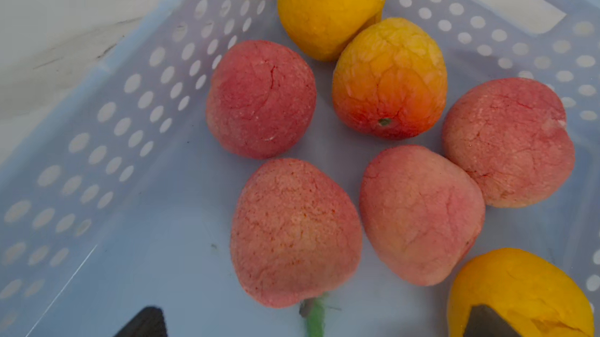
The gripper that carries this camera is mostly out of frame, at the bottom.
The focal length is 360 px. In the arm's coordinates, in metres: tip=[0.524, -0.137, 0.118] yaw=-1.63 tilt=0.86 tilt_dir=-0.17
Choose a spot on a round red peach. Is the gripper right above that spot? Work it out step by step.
Round red peach: at (295, 242)
Spot straight below the gripper: (294, 304)
Error right in the image: about -0.003 m
Error up in the image: about 0.024 m
Image right, in the arm's axes = (cos(yaw), sin(yaw)) = (cos(-1.63), sin(-1.63)) = (-0.059, -0.998)
Image up, in the arm's axes = (-sin(yaw), cos(yaw)) = (0.998, -0.059)
Move = error right * image right + error up * image up = -0.003 * (-0.059, -0.998) + 0.024 * (0.998, -0.059) = (0.024, 0.002) m
Target = tip + move = (0.524, -0.137) + (0.024, 0.002) = (0.548, -0.135) m
Length of the move = sqrt(0.024^2 + 0.002^2) = 0.024 m
Lined up (within 0.02 m)? 0.024 >= 0.02, so no
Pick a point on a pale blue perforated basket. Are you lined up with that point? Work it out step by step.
Pale blue perforated basket: at (112, 195)
Spot straight below the gripper: (294, 304)
Error right in the image: about -0.091 m
Error up in the image: about 0.047 m
Image right, in the arm's axes = (cos(yaw), sin(yaw)) = (cos(-1.63), sin(-1.63)) = (-0.059, -0.998)
Image up, in the arm's axes = (-sin(yaw), cos(yaw)) = (0.998, -0.059)
Move = error right * image right + error up * image up = -0.091 * (-0.059, -0.998) + 0.047 * (0.998, -0.059) = (0.052, 0.088) m
Target = tip + move = (0.524, -0.137) + (0.052, 0.088) = (0.576, -0.049) m
Length of the move = sqrt(0.052^2 + 0.088^2) = 0.102 m
Lined up (within 0.02 m)? 0.102 >= 0.02, so no
